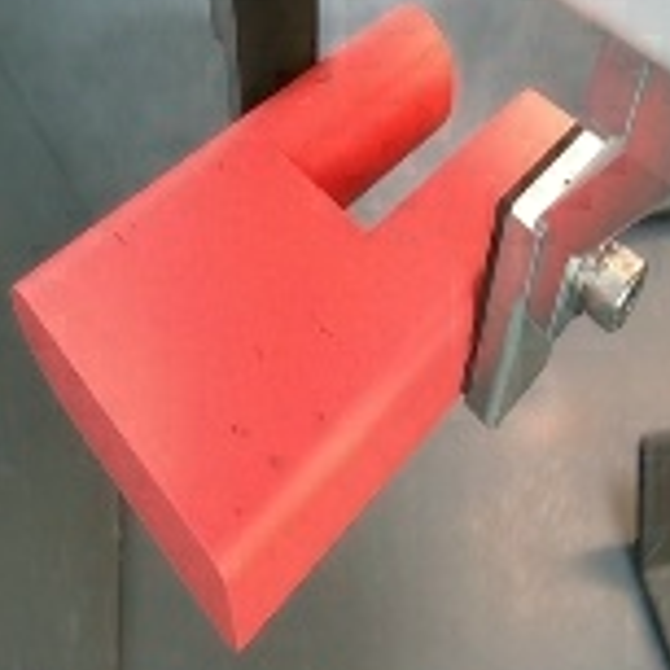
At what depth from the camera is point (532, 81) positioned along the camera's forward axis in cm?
35.7

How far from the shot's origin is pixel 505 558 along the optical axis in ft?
0.91

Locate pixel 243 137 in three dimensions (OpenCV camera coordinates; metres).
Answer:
(-0.020, -0.031, 0.148)

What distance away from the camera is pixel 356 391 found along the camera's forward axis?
4.61 inches

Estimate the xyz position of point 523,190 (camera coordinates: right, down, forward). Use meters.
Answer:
(0.032, -0.018, 0.116)

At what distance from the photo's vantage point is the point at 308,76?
6.37 inches

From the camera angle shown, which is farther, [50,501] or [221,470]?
[50,501]

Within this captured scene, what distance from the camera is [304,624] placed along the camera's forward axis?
25.7 centimetres

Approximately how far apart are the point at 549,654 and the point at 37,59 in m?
0.29

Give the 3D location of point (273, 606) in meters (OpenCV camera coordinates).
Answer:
(-0.010, 0.034, 0.114)

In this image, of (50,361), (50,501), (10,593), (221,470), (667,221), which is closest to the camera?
(221,470)

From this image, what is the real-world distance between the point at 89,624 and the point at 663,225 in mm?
330

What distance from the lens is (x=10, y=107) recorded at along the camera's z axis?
0.31 m

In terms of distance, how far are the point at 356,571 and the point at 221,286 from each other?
6.50 inches

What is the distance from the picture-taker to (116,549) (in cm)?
25.8

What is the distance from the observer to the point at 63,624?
0.23 metres

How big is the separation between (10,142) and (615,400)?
0.935 feet

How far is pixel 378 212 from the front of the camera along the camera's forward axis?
0.35m

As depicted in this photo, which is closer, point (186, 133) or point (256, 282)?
point (256, 282)

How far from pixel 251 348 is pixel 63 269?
0.04 metres

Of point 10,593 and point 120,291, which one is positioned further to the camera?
point 10,593

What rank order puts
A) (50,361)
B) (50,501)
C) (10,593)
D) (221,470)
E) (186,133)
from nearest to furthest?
(221,470) → (50,361) → (10,593) → (50,501) → (186,133)

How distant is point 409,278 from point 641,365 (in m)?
0.24
